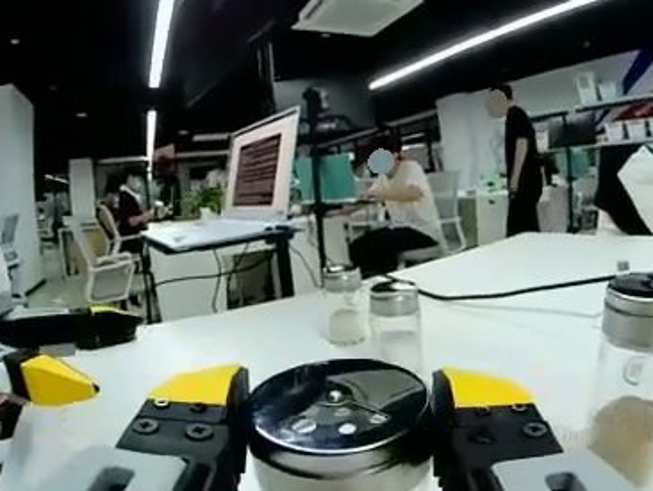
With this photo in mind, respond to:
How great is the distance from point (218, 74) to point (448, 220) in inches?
78.86

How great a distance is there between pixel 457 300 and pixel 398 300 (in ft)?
0.84

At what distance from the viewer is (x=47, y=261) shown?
161.59 inches

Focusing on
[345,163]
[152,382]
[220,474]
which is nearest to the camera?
[220,474]

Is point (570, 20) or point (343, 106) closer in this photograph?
point (343, 106)

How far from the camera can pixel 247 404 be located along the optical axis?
0.10 m

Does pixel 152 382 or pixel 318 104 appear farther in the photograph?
pixel 318 104

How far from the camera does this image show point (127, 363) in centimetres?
38.9

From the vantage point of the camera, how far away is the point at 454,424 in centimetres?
7.5

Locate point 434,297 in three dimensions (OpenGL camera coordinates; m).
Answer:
(0.164, -0.082, -0.559)

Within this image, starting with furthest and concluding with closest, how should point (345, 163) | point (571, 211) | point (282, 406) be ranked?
point (571, 211)
point (345, 163)
point (282, 406)

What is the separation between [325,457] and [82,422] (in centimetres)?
30.3

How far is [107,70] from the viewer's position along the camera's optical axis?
3590 millimetres

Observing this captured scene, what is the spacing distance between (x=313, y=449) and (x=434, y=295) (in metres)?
0.51

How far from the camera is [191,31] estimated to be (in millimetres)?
876

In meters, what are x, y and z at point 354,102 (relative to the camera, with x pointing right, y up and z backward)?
(0.157, 0.819, -2.053)

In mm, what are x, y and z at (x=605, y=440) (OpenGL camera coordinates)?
(140, -107, -135)

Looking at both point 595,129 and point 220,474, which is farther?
point 595,129

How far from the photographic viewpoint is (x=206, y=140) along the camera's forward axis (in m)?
5.14

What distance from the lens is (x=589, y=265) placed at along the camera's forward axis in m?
0.58

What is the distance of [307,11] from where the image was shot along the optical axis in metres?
2.76

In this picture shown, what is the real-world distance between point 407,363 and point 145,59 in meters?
4.44

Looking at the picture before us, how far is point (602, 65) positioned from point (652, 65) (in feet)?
2.49
